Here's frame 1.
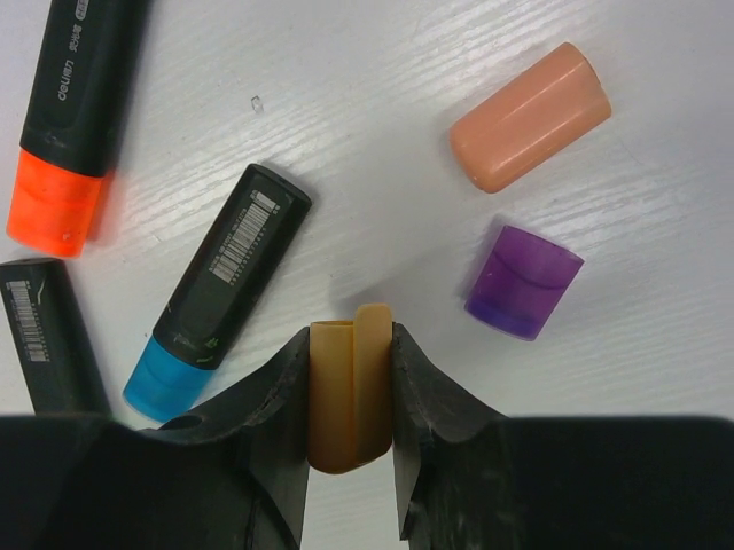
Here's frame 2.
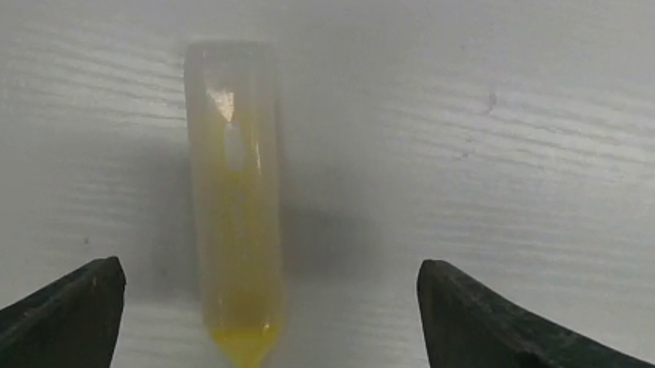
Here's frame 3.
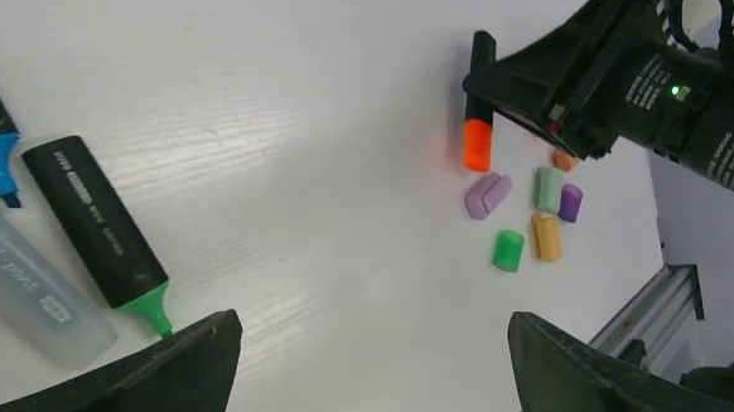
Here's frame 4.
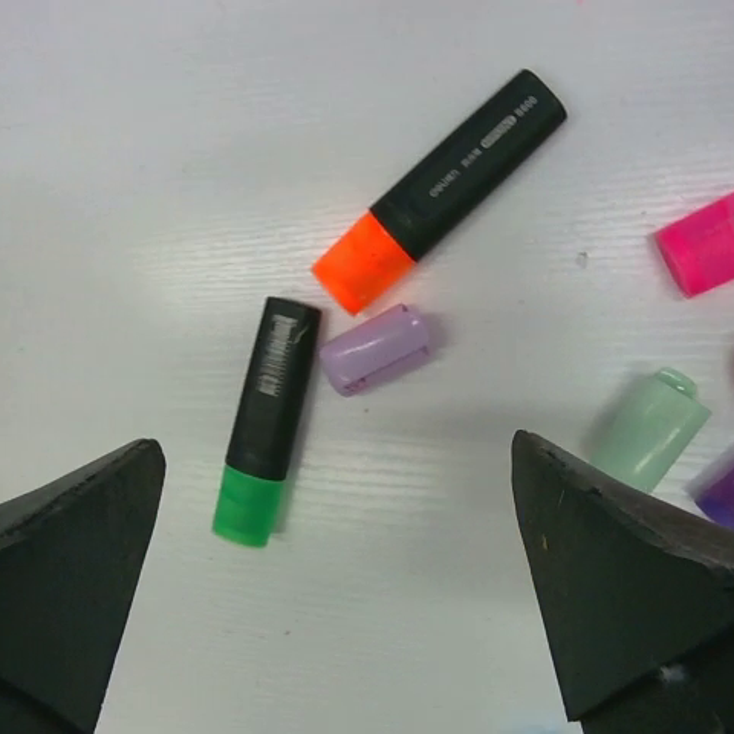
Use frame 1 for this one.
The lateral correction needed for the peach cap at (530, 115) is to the right.
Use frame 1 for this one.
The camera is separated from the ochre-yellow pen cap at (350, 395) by 12 cm.
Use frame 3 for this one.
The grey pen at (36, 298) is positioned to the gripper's left.
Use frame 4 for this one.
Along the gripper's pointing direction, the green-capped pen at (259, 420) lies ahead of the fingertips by 6 cm.
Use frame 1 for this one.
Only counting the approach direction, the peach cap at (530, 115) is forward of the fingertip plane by 3 cm.
